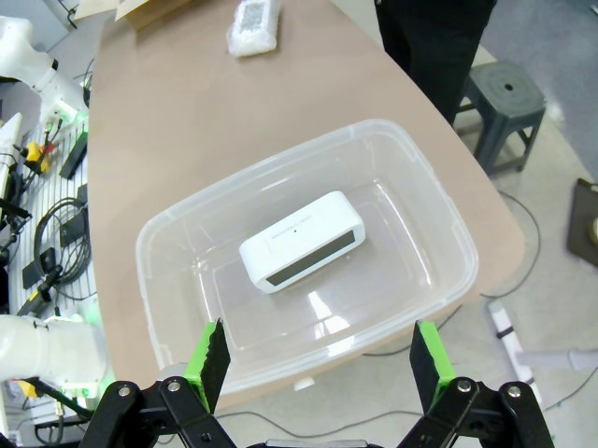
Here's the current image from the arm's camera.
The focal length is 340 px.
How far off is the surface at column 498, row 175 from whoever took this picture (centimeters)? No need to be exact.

131

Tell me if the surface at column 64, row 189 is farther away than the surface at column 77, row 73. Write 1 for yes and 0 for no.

0

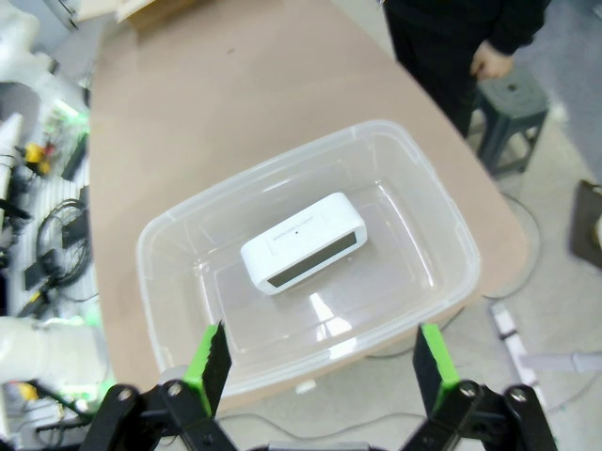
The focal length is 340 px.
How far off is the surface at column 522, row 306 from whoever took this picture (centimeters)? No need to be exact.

112

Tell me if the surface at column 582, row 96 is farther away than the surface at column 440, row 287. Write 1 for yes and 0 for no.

1

